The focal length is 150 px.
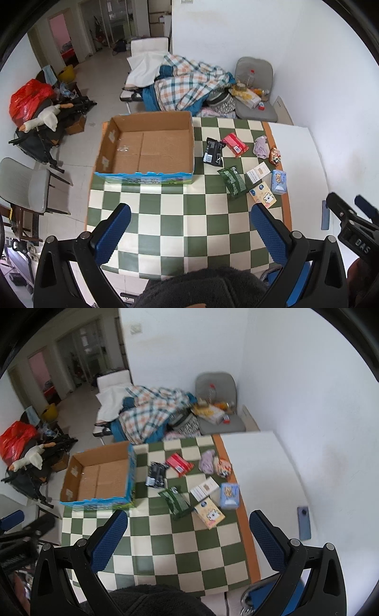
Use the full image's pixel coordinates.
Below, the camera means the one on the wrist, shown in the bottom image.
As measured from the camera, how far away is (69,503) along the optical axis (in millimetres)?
426

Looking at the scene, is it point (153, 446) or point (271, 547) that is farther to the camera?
point (153, 446)

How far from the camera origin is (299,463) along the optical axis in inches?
22.97

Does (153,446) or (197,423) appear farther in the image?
(197,423)

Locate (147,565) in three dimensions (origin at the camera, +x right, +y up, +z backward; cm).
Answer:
(-14.3, -34.1, -42.3)

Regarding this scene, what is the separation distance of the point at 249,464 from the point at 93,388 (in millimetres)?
3875

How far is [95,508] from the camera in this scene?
0.487m

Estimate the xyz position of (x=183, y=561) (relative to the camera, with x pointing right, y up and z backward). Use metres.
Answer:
(-0.015, -0.320, -0.434)

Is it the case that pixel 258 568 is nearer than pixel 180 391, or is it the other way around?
pixel 258 568

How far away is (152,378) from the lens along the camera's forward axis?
109.2cm

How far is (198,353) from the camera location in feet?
3.019

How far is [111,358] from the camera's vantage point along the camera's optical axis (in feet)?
8.439

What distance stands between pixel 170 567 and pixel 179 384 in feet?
4.402

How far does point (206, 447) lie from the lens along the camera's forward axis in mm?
691

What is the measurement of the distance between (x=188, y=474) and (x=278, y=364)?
31.82 inches

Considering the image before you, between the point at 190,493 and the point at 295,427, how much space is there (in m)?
0.626

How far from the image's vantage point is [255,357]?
74.8 centimetres
